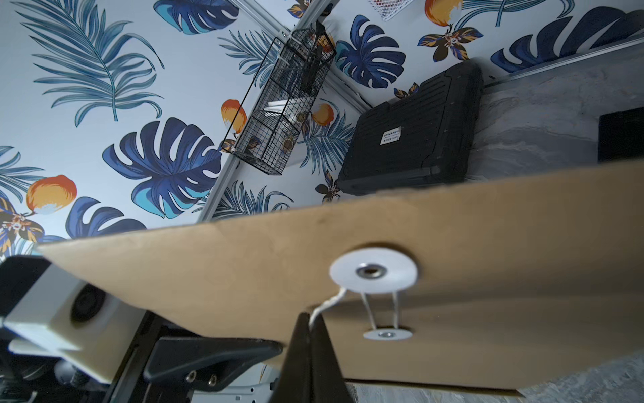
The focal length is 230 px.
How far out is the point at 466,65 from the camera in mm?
510

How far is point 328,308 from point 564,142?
1.631 feet

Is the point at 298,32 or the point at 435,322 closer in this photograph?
the point at 435,322

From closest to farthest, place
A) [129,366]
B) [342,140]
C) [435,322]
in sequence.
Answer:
[435,322], [129,366], [342,140]

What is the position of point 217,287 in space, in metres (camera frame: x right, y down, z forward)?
(-0.039, 0.035, 0.093)

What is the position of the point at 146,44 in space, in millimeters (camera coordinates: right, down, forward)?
(-410, -352, 558)

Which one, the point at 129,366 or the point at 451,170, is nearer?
the point at 129,366

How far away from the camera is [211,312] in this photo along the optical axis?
116 millimetres

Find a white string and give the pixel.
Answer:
(327,303)

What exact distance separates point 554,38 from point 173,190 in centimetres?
88.1

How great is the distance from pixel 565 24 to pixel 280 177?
0.683 m

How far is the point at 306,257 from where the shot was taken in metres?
0.070

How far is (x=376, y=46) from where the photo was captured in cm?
60.7

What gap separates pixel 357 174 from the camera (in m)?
0.668

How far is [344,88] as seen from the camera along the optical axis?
798 mm

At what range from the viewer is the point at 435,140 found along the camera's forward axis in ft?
1.566

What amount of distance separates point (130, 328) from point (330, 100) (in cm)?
78.4

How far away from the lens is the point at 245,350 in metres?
0.147
